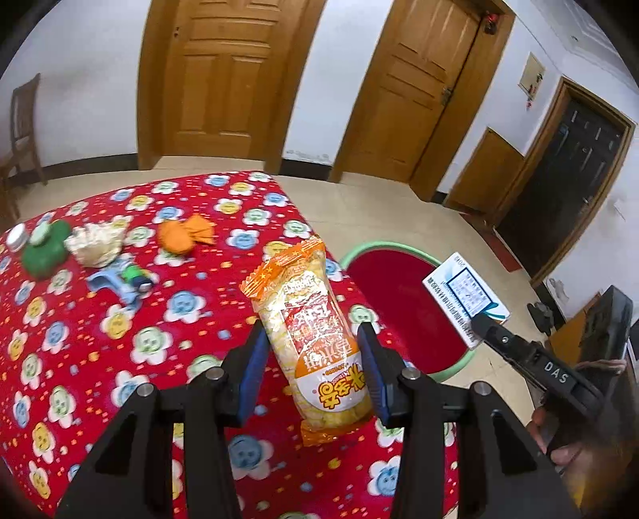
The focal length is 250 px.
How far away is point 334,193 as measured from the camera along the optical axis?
1.59m

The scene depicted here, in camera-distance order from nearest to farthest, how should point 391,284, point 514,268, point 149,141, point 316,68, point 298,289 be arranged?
1. point 298,289
2. point 391,284
3. point 316,68
4. point 149,141
5. point 514,268

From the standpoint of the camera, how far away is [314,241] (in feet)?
0.43

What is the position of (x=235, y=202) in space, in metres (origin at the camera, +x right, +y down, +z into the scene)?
(-0.117, -0.088, 0.333)

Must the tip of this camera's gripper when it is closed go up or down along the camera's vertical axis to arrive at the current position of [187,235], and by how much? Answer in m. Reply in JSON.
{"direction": "up", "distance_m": 0.065}

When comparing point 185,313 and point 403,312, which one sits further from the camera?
point 403,312

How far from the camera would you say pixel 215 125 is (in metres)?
1.36

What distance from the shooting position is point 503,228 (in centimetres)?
208.4

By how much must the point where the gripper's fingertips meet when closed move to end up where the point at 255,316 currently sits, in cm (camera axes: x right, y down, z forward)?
(-5.7, 1.4, 8.9)

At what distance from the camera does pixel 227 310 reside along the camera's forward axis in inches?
8.51

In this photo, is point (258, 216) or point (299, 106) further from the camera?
point (299, 106)

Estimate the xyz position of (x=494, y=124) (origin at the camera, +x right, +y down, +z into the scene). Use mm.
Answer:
(1496, -1173, 1408)

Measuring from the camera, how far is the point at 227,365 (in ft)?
0.27

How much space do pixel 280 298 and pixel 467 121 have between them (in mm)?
2088

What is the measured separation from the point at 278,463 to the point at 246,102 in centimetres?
172.1

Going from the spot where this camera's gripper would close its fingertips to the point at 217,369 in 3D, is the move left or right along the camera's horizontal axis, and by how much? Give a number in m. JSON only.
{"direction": "left", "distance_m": 0.035}

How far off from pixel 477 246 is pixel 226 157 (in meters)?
2.10

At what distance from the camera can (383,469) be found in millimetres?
144

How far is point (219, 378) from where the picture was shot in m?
0.07

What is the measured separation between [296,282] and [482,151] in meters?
2.28

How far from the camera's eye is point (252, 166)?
5.126 feet

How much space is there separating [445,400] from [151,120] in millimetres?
1776

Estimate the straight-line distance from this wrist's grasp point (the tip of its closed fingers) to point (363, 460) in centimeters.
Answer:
13.0

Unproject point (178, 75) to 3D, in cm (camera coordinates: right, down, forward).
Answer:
(-87.5, -119.6, 101.8)

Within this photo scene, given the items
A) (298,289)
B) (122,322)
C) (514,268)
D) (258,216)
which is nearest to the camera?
(298,289)

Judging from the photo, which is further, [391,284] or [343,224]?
[343,224]

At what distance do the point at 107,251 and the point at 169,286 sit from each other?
9.0cm
